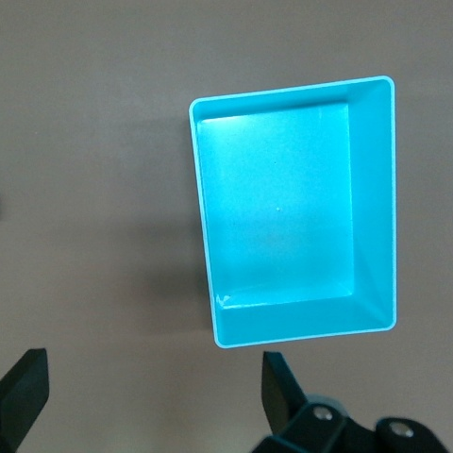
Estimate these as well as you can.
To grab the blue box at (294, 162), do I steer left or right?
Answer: right
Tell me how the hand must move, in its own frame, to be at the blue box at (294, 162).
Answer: right: 17.9 cm, up: 11.1 cm, forward: 38.6 cm
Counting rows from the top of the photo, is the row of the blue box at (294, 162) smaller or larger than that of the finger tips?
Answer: smaller
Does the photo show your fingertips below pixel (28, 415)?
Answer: no
